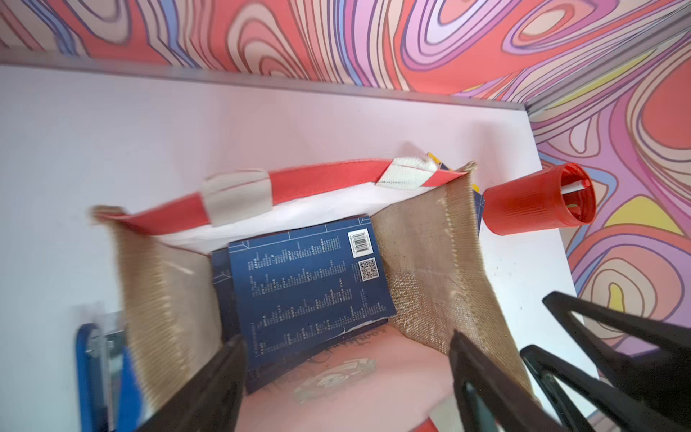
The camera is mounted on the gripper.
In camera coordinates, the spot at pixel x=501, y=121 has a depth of 62.7 centimeters.
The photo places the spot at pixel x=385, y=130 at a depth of 48.4 centimeters.
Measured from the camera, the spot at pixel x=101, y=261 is 29.1 centimeters away.
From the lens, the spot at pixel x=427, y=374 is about 22.8 centimeters away.
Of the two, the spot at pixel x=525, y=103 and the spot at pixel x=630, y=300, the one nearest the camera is the spot at pixel x=630, y=300.
